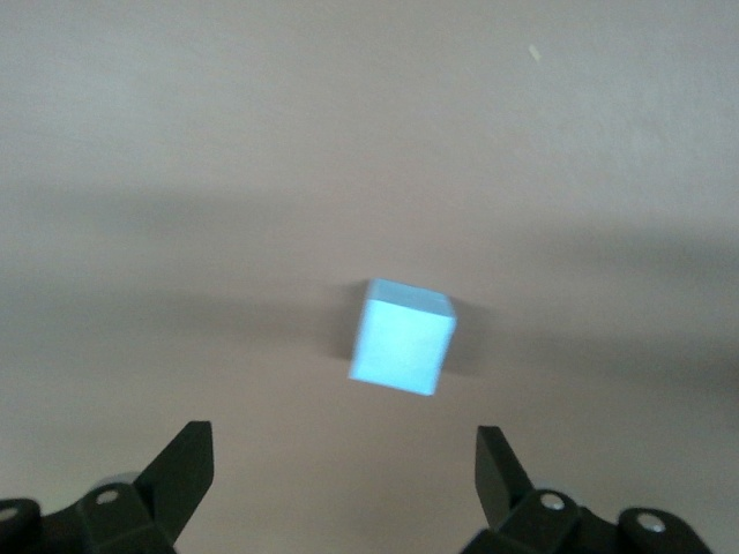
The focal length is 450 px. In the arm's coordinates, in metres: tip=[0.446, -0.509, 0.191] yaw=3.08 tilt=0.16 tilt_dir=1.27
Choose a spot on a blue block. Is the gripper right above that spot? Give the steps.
Blue block: pixel (407, 326)
Going straight down, the gripper lands at: (364, 328)
Error right in the image: about 0.028 m
Error up in the image: about 0.002 m
Image right, in the arm's axes = (cos(yaw), sin(yaw)) = (cos(3.08), sin(3.08)) = (-0.998, 0.062)
Image up, in the arm's axes = (-sin(yaw), cos(yaw)) = (-0.062, -0.998)
Move = error right * image right + error up * image up = 0.028 * (-0.998, 0.062) + 0.002 * (-0.062, -0.998) = (-0.028, 0.000) m
New position = tip + move = (0.446, -0.509) + (-0.028, 0.000) = (0.418, -0.509) m
Length of the move = sqrt((-0.028)^2 + 0.000^2) = 0.028 m
Lined up (within 0.02 m)? 0.028 >= 0.02, so no
